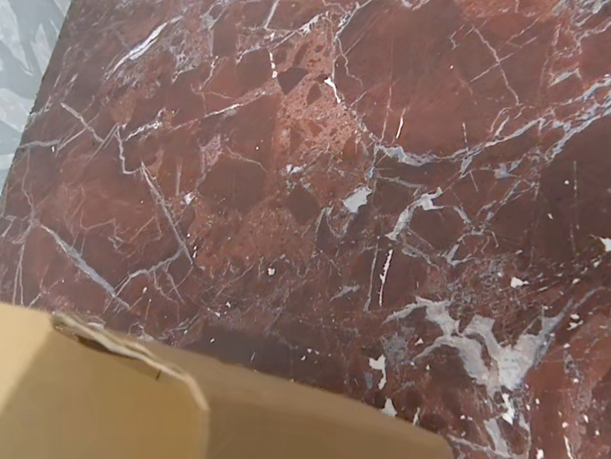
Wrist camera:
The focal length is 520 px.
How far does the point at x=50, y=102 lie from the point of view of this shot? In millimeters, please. 697
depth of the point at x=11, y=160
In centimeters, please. 78.8
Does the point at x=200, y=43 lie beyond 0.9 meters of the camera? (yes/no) no
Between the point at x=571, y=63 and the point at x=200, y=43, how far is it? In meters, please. 0.360
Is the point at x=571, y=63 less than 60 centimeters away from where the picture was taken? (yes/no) yes
